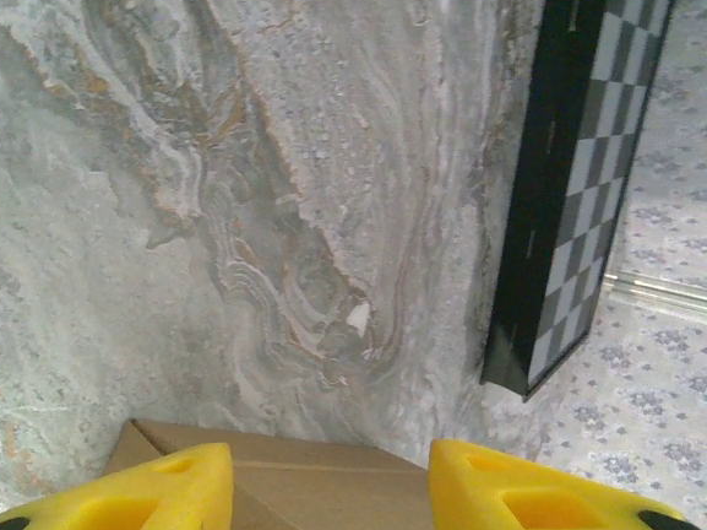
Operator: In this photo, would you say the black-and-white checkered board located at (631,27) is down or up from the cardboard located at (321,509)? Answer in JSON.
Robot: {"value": "up"}
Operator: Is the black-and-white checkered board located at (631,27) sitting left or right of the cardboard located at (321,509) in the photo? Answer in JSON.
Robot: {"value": "right"}
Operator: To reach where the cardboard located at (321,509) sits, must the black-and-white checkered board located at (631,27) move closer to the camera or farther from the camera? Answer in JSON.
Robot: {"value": "closer"}
